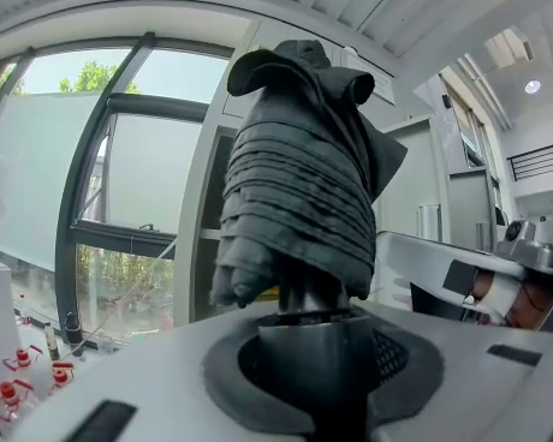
### Based on this photo, what's the distance between pixel (411,130) and pixel (191,82) (cm)? Reply in plain English.
The distance from pixel (411,130) to pixel (191,82) is 151.7cm.

### At what distance from the camera does pixel (452,267) appear (cm)? Reply in plain English.
Pixel (452,267) has a depth from the camera of 7.1cm.

### camera to pixel (191,82) distance pls
I need it in cm. Reply in plain English.
In this image, the depth of pixel (191,82) is roughly 112.0cm.

